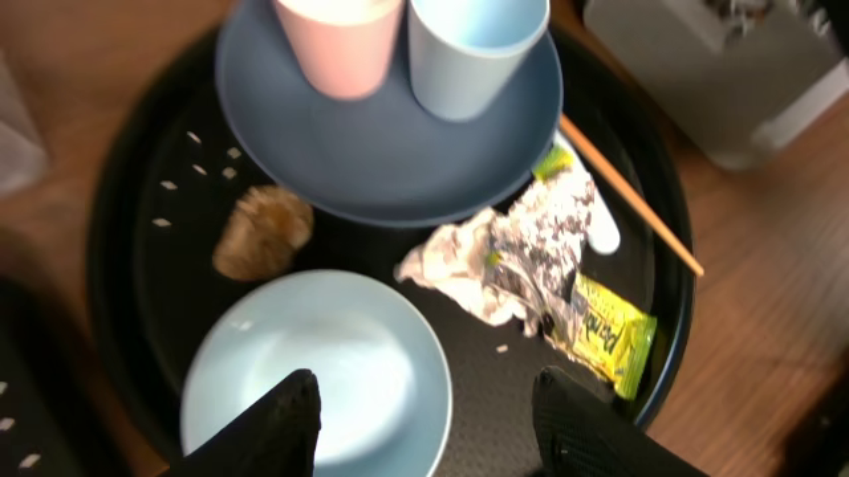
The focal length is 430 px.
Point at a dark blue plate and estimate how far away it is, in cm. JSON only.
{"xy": [388, 166], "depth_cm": 27.8}
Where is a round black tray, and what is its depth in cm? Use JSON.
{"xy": [161, 296], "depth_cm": 24.0}
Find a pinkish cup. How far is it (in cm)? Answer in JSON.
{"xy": [340, 31], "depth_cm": 21.9}
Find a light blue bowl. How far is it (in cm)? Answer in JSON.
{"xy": [325, 322], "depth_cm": 23.3}
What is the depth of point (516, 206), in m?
0.250
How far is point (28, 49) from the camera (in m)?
0.274
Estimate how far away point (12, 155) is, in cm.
24.1
